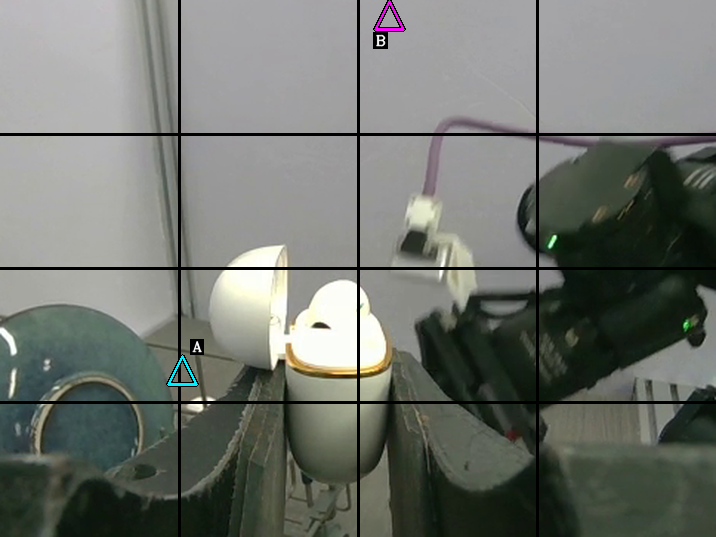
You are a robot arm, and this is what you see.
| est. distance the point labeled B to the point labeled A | 21 inches |
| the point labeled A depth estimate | 31 inches |
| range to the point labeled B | 29 inches |
